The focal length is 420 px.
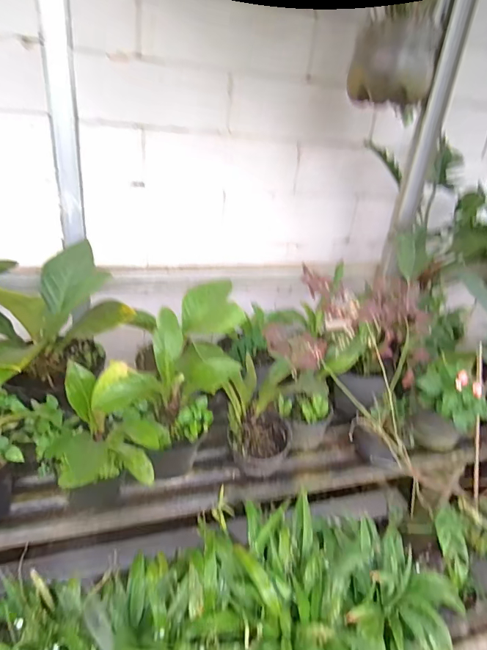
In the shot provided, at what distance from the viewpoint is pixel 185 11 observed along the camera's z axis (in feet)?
4.44

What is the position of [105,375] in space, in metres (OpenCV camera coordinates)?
(-0.291, 0.108, 0.881)

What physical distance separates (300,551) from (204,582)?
22.0cm

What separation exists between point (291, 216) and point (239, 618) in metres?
1.46

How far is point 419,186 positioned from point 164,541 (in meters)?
1.34

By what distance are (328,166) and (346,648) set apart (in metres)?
1.64

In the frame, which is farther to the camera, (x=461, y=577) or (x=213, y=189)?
(x=213, y=189)

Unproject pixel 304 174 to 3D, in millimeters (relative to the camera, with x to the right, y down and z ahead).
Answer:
(257, -640, 1769)

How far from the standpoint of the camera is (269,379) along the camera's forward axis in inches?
40.62

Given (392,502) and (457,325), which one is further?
(457,325)

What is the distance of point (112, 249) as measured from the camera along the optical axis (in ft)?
5.42

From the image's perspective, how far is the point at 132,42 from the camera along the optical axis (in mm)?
1364

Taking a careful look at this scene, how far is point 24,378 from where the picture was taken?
3.584 ft

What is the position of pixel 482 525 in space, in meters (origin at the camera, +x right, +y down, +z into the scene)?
(0.672, 0.565, 1.173)

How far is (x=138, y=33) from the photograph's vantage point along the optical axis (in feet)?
4.45

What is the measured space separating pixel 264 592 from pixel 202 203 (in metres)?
1.35

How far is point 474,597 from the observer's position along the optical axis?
1.08 m

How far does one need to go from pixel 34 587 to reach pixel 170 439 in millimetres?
386

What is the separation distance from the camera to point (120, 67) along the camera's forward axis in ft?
4.56

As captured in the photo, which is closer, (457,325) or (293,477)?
(293,477)

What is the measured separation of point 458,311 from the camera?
1429mm

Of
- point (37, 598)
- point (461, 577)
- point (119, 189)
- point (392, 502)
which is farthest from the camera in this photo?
point (119, 189)

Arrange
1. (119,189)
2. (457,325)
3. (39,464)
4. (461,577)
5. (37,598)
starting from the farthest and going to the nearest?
(119,189), (457,325), (461,577), (39,464), (37,598)
